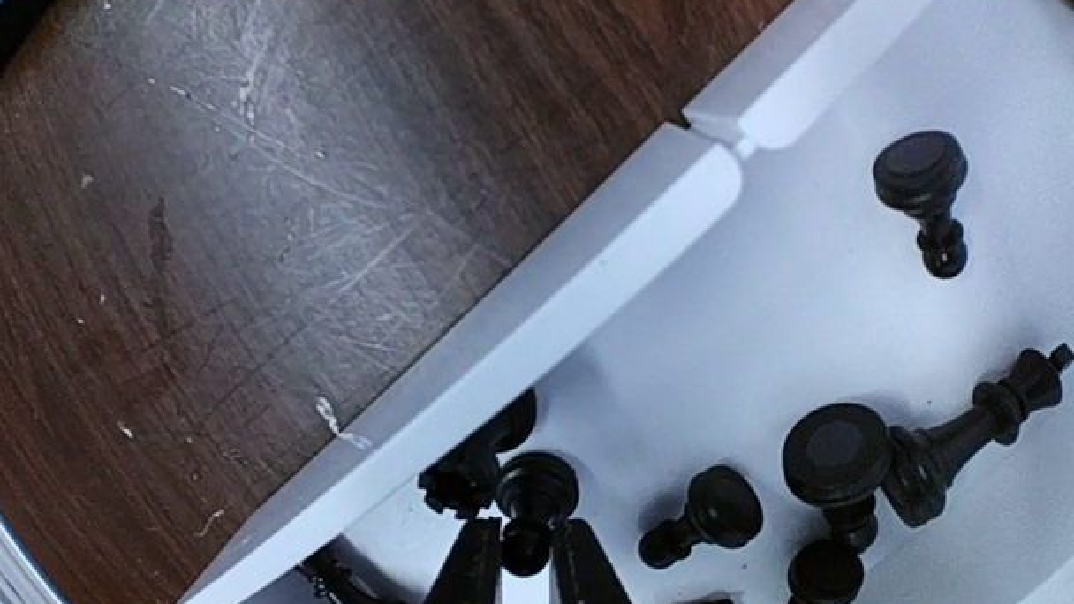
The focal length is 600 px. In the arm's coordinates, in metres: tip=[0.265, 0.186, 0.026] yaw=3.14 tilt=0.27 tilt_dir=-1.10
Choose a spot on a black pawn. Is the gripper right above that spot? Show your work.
Black pawn: at (537, 488)
Where the gripper would land: (527, 548)
Error right in the image ≈ 0.001 m
Error up in the image ≈ 0.007 m
Image right, in the arm's axes = (cos(yaw), sin(yaw)) = (cos(3.14), sin(3.14)) = (-1.000, 0.002)
Image up, in the arm's axes = (-sin(yaw), cos(yaw)) = (-0.002, -1.000)
Move = error right * image right + error up * image up = 0.001 * (-1.000, 0.002) + 0.007 * (-0.002, -1.000) = (-0.001, -0.007) m
Goal = tip + move = (0.265, 0.186) + (-0.001, -0.007) = (0.264, 0.179) m
Distance to move = sqrt((-0.001)^2 + (-0.007)^2) = 0.007 m
Lined up (within 0.02 m)? 0.007 < 0.02, so yes
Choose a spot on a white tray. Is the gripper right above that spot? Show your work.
White tray: at (562, 285)
Where the gripper would land: (527, 548)
Error right in the image ≈ 0.007 m
Error up in the image ≈ 0.054 m
Image right, in the arm's axes = (cos(yaw), sin(yaw)) = (cos(3.14), sin(3.14)) = (-1.000, 0.002)
Image up, in the arm's axes = (-sin(yaw), cos(yaw)) = (-0.002, -1.000)
Move = error right * image right + error up * image up = 0.007 * (-1.000, 0.002) + 0.054 * (-0.002, -1.000) = (-0.007, -0.054) m
Goal = tip + move = (0.265, 0.186) + (-0.007, -0.054) = (0.258, 0.132) m
Distance to move = sqrt((-0.007)^2 + (-0.054)^2) = 0.054 m
Lined up (within 0.02 m)? 0.054 >= 0.02, so no
